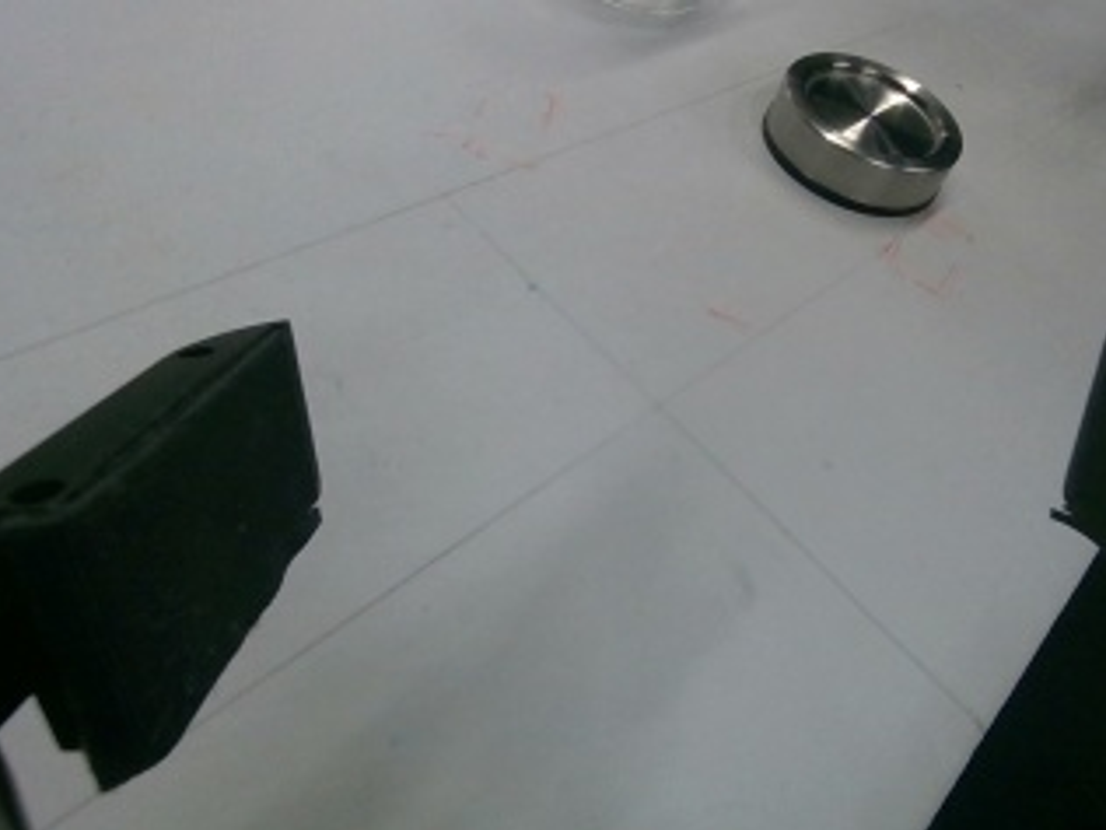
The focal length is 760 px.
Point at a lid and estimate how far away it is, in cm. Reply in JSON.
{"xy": [862, 131], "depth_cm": 26.7}
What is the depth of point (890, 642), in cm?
17.3
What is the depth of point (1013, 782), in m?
0.159
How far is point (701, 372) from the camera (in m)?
0.206
